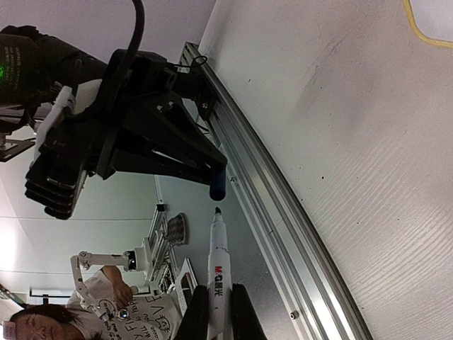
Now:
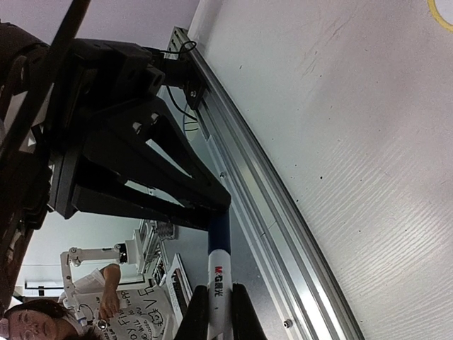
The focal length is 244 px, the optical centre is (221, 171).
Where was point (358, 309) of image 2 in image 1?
[359, 296]
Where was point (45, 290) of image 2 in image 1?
[50, 298]
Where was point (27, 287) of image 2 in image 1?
[31, 294]
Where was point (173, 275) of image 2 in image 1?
[182, 280]
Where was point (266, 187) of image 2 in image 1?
[273, 188]
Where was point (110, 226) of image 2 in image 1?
[117, 236]
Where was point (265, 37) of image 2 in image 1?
[271, 53]
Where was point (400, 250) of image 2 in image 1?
[395, 237]
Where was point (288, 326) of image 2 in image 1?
[295, 317]
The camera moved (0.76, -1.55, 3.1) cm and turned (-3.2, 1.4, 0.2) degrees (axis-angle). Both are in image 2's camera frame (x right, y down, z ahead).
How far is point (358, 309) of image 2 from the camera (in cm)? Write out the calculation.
Same point in image 1: (359, 296)
Lens distortion: too large to triangulate
Depth ~ 19.1 cm
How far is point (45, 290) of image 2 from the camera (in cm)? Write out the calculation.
Same point in image 1: (50, 298)
Lens distortion: too large to triangulate
Depth ~ 259.3 cm
